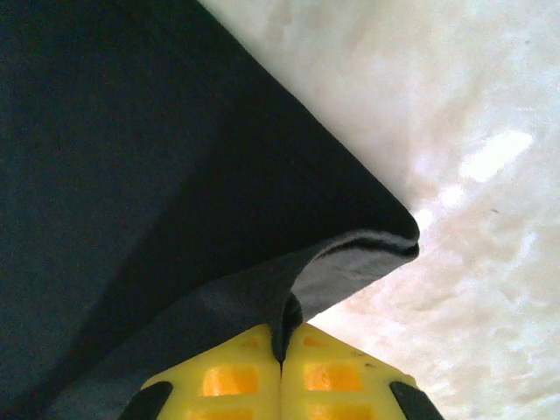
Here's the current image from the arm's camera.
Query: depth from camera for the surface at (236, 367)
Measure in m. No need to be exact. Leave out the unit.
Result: 0.07
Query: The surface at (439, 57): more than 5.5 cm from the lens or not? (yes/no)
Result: yes
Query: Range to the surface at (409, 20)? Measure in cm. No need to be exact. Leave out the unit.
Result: 13
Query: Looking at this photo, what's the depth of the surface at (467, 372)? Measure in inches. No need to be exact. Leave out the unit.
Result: 8
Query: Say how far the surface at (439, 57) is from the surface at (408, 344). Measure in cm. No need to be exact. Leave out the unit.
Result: 15
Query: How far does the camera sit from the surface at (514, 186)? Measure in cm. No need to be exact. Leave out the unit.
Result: 15
